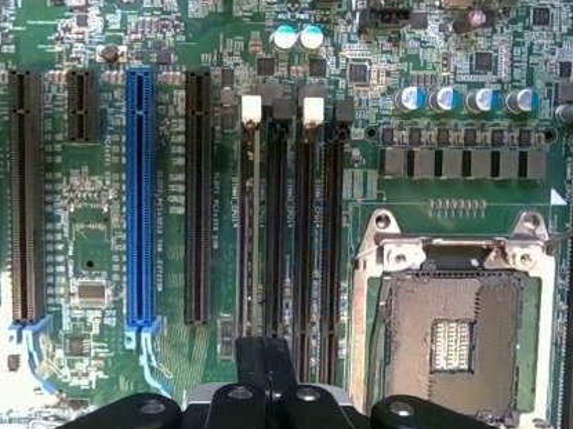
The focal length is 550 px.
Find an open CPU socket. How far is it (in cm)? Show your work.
Pixel: (456, 335)
Edge pixels: (352, 318), (551, 326)
Size in the image = √((551 - 352)² + (326 - 318)²) = 199 px
Physical size ≈ 7.6 cm
Depth = focal length × physical size / size in the image = 550 × 7.6 / 199 = 21.0 cm
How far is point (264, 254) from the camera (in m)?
0.200
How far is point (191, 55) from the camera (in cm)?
19.6
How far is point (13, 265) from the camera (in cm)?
19.4
